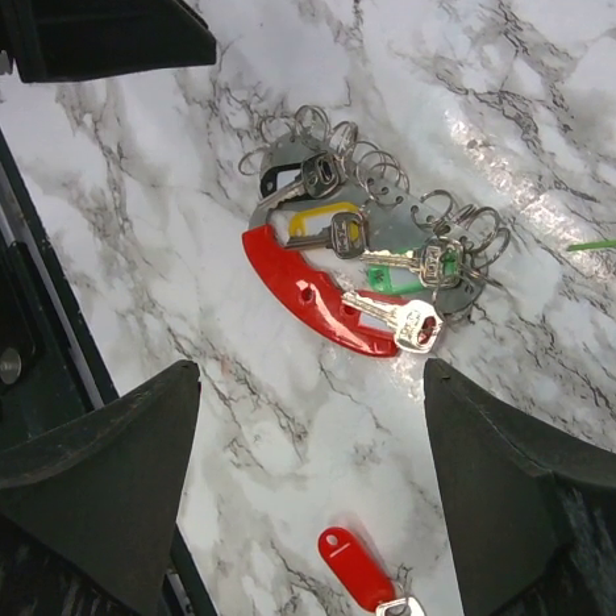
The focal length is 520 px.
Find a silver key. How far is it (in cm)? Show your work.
Position in the image: (415, 323)
Opposite edges: (342, 296), (437, 335)
Apparent span = sqrt((437 - 342)**2 + (335 - 296)**2) = 103 px
Physical span ~ 5.3 cm
Distance = focal length * physical span / apparent span = 520 * 5.3 / 103 = 26.8 cm
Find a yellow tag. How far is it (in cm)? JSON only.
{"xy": [298, 221], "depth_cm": 29.6}
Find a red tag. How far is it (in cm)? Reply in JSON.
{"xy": [342, 550], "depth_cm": 26.1}
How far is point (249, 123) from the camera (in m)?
0.326
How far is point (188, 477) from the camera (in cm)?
32.8
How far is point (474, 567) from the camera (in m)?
0.098
